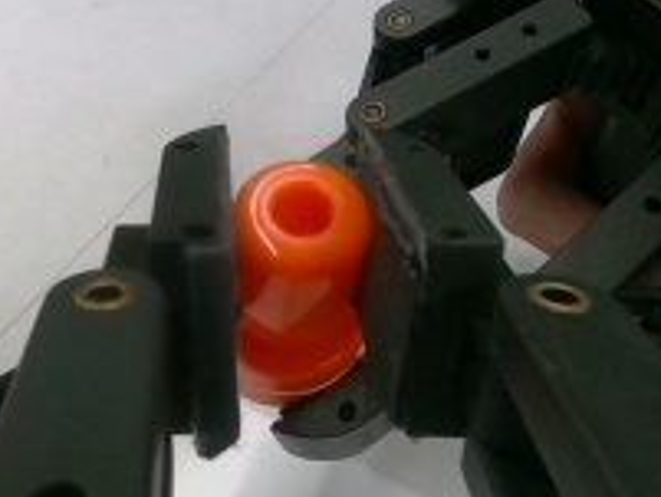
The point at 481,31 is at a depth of 15 cm.
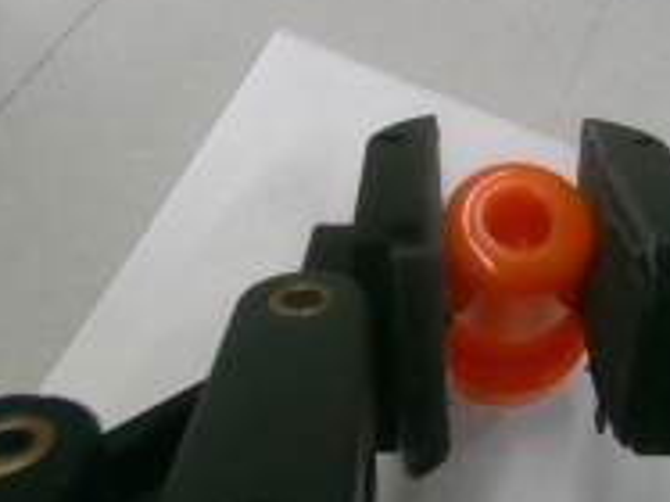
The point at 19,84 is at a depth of 15 cm.
